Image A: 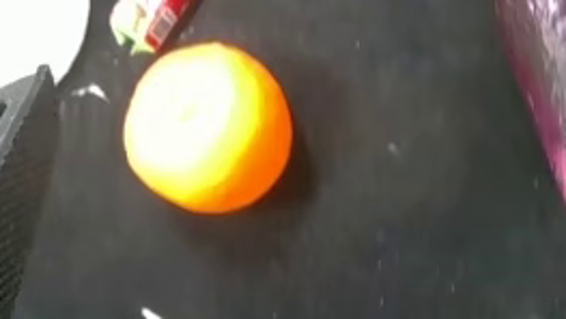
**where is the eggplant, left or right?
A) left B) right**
B

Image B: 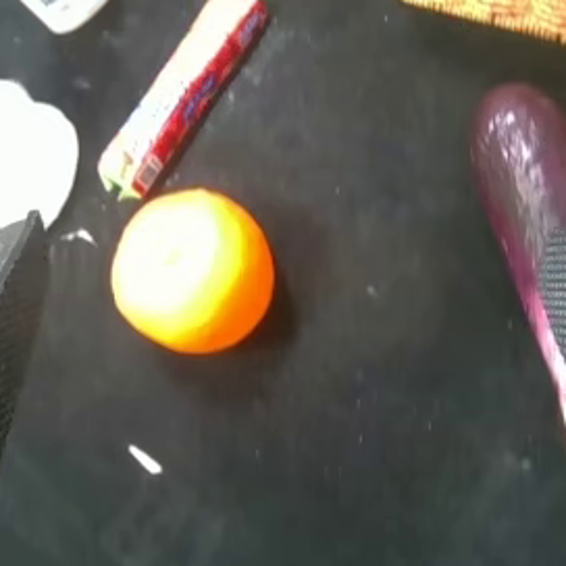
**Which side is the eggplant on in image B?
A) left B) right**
B

